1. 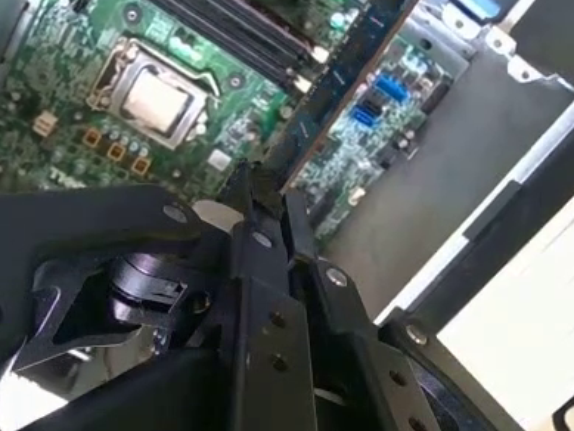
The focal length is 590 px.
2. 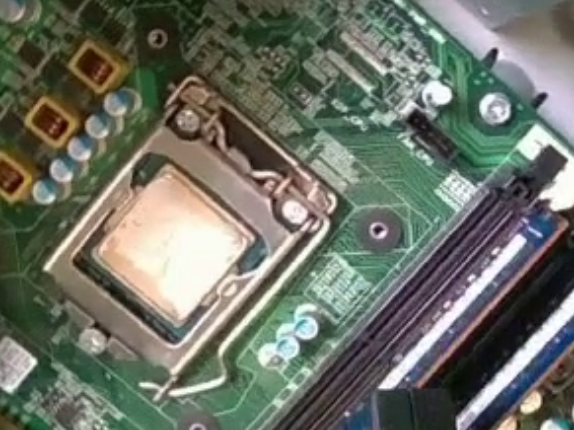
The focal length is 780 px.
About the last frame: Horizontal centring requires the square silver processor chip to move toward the right.
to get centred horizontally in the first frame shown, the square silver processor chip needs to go right.
